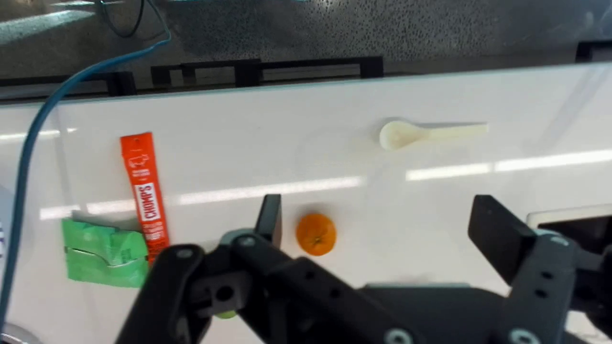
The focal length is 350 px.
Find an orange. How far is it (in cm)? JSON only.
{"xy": [316, 233], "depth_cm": 43.9}
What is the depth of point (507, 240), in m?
0.130
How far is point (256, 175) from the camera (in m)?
0.428
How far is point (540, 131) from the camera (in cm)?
45.7
